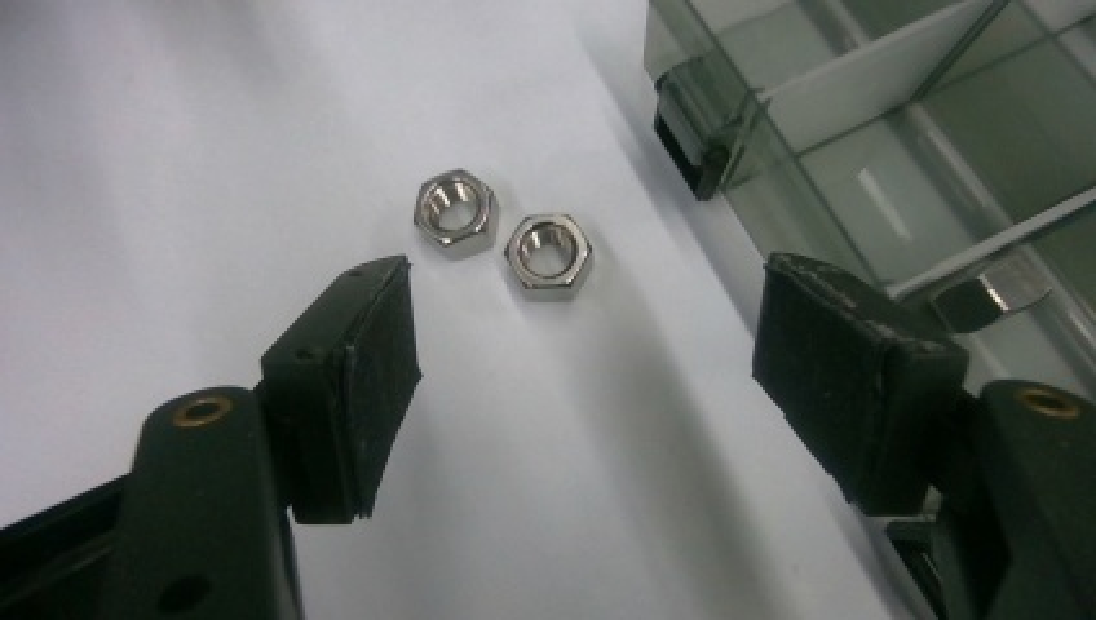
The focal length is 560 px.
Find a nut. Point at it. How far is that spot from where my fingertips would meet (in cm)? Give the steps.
Where the fingertips would meet: pixel (591, 352), depth ≈ 11.2 cm
Nut: pixel (453, 187), depth ≈ 15.6 cm
Forward = object depth − fingertip depth = 15.6 − 11.2 = 4.4 cm
Right of the fingertips ≈ -3.5 cm
Down from the fingertips ≈ -4.3 cm
Straight-line distance = √(forward² + right² + down²) = √(4.4² + (-3.5)² + (-4.3)²) = 7.1 cm
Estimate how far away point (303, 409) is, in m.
0.072
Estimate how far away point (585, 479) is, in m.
0.141
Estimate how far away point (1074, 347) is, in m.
0.139
